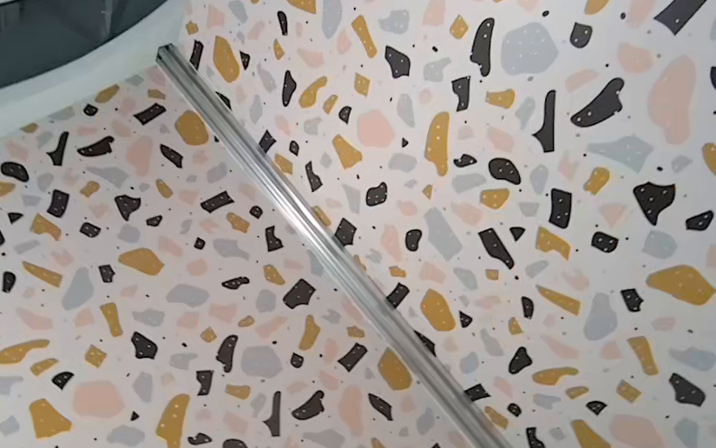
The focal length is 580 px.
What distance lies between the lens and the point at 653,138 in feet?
2.073

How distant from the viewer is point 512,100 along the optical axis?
0.707m

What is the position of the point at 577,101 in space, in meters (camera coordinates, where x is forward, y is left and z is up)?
(0.665, -0.225, 0.113)

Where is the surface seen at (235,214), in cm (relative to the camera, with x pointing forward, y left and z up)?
(93.0, 19.9, 1.0)

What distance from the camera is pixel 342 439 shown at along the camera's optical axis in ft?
2.644

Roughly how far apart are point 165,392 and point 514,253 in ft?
1.593

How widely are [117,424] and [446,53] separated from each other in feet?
1.914

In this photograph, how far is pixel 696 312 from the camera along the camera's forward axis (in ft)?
2.166

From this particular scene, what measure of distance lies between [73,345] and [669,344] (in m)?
0.725

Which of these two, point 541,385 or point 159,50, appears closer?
point 541,385

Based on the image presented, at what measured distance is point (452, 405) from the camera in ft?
2.938

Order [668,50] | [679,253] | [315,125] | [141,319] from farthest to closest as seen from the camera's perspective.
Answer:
[315,125]
[141,319]
[679,253]
[668,50]

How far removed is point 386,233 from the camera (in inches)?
34.95

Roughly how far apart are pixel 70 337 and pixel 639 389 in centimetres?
72.0

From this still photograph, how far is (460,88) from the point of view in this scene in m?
0.741

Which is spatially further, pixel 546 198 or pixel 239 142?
pixel 239 142

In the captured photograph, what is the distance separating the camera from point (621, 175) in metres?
0.661

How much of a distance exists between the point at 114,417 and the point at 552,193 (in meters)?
0.591

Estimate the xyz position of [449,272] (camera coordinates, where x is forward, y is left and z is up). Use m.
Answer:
(0.842, -0.124, -0.068)

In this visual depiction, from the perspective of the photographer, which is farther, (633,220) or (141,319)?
(141,319)

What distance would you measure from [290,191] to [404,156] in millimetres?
229

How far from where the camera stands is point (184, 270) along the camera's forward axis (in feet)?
2.771

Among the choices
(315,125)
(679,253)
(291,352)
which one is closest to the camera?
(679,253)
